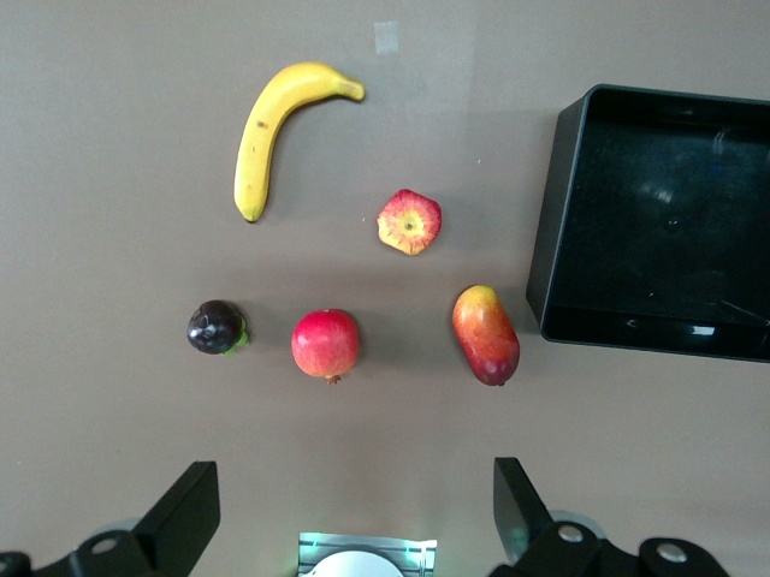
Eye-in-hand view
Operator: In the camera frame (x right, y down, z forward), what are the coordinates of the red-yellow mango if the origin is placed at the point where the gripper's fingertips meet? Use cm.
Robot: (11.6, -1.7, 34.7)
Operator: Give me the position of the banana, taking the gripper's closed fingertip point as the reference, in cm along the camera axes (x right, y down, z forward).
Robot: (-11.4, -22.8, 31.5)
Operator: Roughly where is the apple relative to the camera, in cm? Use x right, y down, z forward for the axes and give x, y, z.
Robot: (2.2, -7.2, 47.6)
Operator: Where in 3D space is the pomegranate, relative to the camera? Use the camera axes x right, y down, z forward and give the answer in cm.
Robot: (-6.9, 5.4, 51.1)
